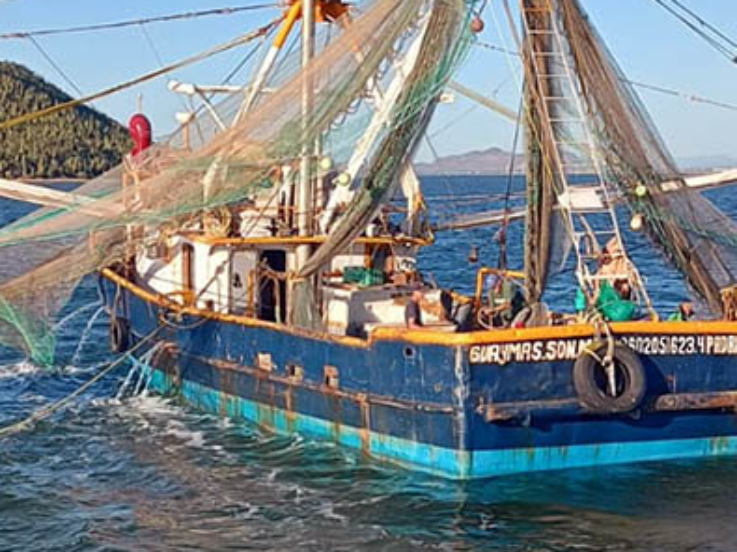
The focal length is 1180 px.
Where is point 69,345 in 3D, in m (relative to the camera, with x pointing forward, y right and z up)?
(29.11, -7.33, -1.70)

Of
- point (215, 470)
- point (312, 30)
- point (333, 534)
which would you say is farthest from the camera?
point (312, 30)

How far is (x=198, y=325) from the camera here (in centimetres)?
1997

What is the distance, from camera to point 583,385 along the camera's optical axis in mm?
14908

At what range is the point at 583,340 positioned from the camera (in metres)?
15.0

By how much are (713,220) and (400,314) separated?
17.0 ft

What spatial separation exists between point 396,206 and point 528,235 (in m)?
5.36

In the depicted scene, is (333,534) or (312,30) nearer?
(333,534)

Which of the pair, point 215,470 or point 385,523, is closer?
point 385,523

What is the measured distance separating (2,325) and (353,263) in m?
5.83

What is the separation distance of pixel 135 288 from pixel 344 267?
14.8 ft

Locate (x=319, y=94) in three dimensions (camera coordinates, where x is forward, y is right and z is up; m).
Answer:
(16.34, -0.67, 2.54)

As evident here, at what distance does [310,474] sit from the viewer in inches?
649

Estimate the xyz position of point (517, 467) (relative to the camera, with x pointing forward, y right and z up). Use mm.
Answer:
(15527, 1957, -2494)

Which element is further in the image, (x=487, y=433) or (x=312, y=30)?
(x=312, y=30)

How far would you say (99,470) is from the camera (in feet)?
56.4

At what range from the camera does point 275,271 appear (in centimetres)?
2030

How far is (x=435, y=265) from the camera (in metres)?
50.5

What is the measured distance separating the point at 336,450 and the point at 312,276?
271 centimetres

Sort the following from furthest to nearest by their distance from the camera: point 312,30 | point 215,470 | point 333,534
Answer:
point 312,30
point 215,470
point 333,534

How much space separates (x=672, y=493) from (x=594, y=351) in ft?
6.93

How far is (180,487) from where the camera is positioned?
1630cm

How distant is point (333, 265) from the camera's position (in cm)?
2024
